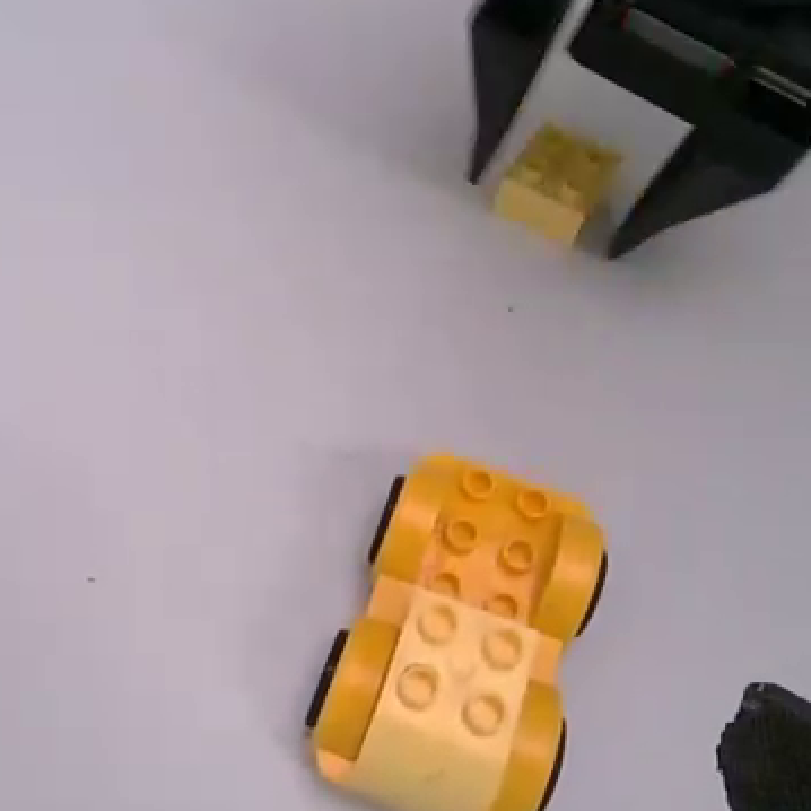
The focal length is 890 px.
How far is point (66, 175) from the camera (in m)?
0.327
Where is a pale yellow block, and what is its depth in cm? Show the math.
Position in the image: (432, 762)
Edge pixels: (383, 692), (511, 736)
Apparent span = √((511 − 383)² + (736 − 692)²) = 135 px
Physical span ≈ 3.0 cm
Distance = focal length × physical span / apparent span = 890 × 3.0 / 135 = 19.8 cm
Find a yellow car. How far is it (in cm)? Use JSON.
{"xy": [437, 717], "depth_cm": 19.9}
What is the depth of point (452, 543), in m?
0.234
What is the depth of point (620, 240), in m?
0.307
